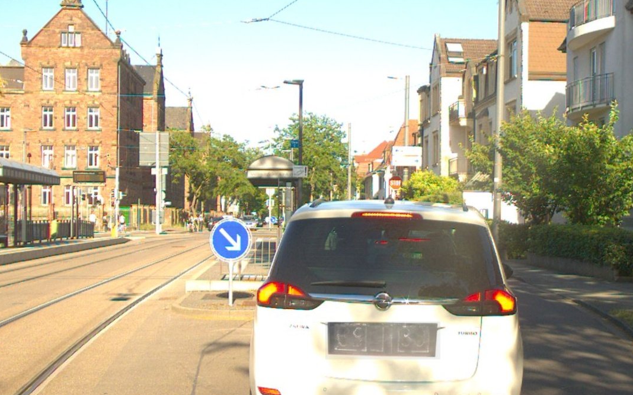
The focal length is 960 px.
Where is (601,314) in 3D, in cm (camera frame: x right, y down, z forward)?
(484, 190, 1609)

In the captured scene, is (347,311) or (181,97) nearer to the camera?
(347,311)

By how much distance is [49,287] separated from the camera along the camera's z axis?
20.8 metres

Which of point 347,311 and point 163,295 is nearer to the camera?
point 347,311

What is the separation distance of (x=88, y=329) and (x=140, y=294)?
5.89 meters

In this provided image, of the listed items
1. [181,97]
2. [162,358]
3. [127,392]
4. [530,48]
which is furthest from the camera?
[530,48]

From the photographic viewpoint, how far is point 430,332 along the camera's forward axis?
5.84 m

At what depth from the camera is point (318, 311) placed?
5854 millimetres

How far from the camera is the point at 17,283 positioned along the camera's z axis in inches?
852

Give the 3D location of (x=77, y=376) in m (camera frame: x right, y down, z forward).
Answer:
(-2.30, 1.64, 9.26)

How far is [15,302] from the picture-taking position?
55.8 ft

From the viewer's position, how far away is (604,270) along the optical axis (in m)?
24.0

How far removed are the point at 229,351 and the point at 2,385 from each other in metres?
2.87

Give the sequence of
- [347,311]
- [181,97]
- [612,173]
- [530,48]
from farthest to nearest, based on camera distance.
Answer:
1. [530,48]
2. [181,97]
3. [612,173]
4. [347,311]

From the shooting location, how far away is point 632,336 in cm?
1325

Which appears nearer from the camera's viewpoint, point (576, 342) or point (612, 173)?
point (576, 342)

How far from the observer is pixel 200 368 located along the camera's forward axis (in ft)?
32.2

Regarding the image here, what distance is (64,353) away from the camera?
10.8m

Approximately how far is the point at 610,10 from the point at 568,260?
1511 centimetres

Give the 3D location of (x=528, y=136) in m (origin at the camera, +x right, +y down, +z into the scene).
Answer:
(7.55, -2.06, 33.86)

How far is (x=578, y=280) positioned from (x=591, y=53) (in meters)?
16.8

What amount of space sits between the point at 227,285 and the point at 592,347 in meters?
7.73

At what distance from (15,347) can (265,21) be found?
1168cm
